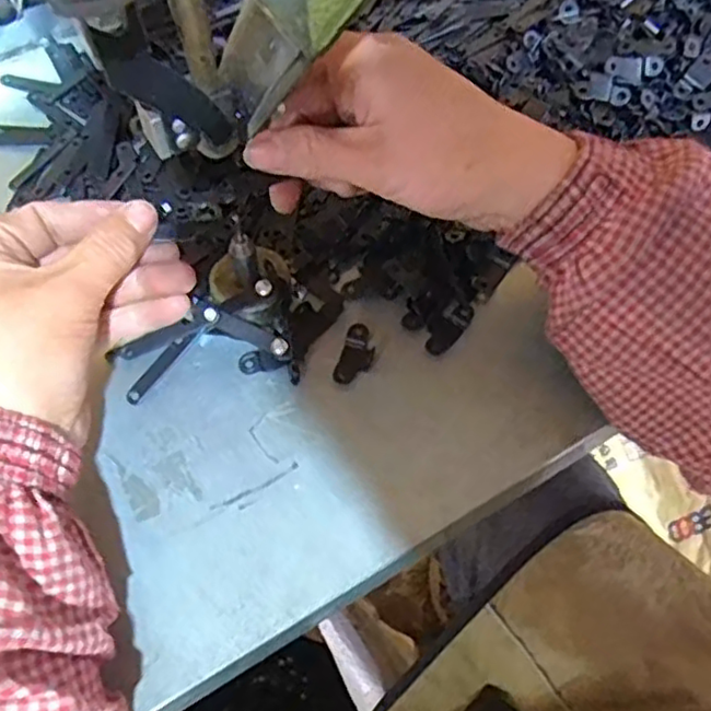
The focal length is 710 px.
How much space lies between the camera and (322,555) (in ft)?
0.997

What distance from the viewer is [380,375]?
1.138ft

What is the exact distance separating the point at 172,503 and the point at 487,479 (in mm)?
141

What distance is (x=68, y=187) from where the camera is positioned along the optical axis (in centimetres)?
39.3

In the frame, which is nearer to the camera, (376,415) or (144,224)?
(144,224)

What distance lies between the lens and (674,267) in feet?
0.924

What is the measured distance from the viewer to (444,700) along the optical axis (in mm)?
522

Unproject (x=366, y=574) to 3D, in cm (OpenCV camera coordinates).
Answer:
(0.5, 9.3, 30.1)

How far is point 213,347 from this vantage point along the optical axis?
1.157ft

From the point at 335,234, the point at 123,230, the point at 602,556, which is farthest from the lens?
the point at 602,556

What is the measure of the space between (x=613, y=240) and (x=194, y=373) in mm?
200

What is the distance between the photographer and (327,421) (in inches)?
13.19

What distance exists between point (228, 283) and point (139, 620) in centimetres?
16.0

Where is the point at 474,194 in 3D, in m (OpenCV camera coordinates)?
(0.048, -0.065, 0.286)

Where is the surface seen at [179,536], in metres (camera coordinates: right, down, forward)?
(-0.076, 0.079, 0.308)

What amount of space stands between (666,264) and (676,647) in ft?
0.988

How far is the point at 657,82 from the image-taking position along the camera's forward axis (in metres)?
0.407

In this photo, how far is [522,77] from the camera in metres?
0.410

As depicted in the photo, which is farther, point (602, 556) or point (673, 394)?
point (602, 556)

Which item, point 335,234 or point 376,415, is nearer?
point 376,415

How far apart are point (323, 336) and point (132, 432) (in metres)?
0.103

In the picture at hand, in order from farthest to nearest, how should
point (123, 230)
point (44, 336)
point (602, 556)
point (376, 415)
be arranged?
point (602, 556), point (376, 415), point (123, 230), point (44, 336)

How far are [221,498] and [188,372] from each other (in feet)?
0.219
